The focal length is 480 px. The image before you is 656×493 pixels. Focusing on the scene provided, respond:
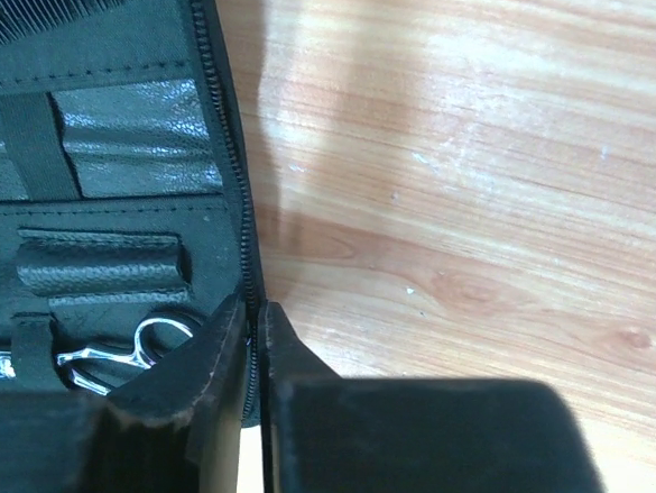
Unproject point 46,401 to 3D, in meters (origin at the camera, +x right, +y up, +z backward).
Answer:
(-0.020, -0.011, -0.031)

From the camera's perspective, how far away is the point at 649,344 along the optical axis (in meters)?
0.147

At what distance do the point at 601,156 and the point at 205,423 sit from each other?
0.111 m

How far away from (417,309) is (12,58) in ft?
0.431

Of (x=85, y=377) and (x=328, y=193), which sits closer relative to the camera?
(x=328, y=193)

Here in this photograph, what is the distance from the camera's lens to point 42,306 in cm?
15.5

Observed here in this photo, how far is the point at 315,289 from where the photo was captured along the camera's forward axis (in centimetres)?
15.0

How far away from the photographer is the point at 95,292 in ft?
0.487

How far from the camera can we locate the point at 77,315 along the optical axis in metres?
0.154

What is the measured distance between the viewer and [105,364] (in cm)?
16.0

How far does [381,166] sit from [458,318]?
2.10 inches

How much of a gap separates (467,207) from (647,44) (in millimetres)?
50

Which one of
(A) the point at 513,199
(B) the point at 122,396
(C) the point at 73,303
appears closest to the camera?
(B) the point at 122,396

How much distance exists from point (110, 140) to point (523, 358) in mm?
138

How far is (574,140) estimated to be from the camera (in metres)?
0.122

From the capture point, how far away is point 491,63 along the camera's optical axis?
0.115 meters

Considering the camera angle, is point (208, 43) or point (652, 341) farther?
point (652, 341)

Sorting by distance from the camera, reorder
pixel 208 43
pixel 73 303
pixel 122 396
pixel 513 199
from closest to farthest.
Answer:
1. pixel 122 396
2. pixel 208 43
3. pixel 513 199
4. pixel 73 303

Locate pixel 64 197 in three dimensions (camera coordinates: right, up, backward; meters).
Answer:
(-0.079, 0.015, -0.136)

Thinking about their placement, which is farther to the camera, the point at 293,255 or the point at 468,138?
the point at 293,255

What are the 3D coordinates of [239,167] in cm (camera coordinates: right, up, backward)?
(-2.4, 2.1, -12.7)

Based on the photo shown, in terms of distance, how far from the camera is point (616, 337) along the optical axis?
0.482ft

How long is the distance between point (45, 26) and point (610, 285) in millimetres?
161
